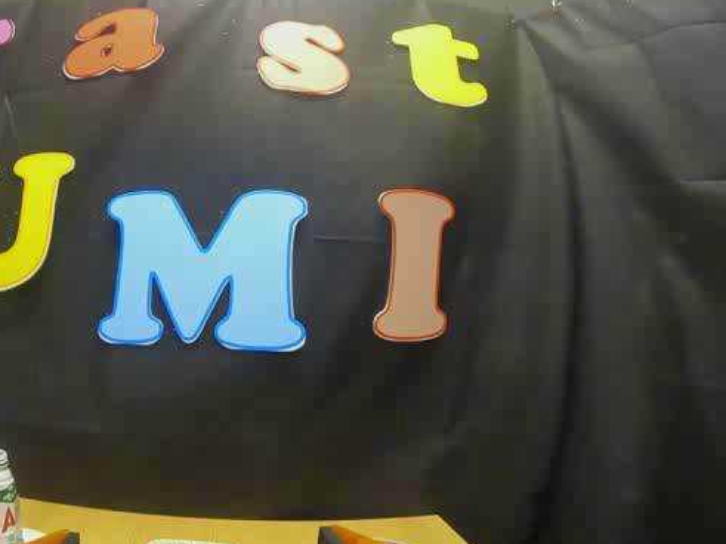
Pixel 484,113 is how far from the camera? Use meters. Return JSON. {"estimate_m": 1.036}
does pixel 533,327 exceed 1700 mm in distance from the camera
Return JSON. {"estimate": false}
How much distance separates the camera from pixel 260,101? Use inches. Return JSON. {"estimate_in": 35.9}
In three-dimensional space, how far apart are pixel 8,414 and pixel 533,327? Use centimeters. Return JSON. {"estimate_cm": 105.6}
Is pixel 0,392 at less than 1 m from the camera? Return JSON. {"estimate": true}
